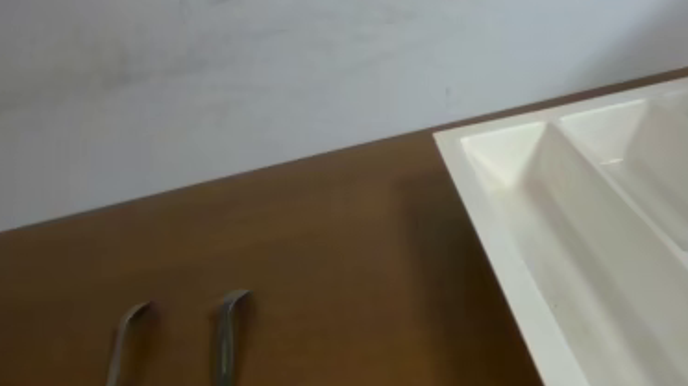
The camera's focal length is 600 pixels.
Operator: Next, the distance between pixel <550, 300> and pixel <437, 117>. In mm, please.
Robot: 300mm.
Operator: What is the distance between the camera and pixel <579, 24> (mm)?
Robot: 591mm.
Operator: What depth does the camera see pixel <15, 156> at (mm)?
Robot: 593mm.
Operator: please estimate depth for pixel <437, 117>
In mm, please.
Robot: 619mm.
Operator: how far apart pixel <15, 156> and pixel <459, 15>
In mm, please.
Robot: 441mm.
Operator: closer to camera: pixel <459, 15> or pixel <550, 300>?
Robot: Pixel <550, 300>.
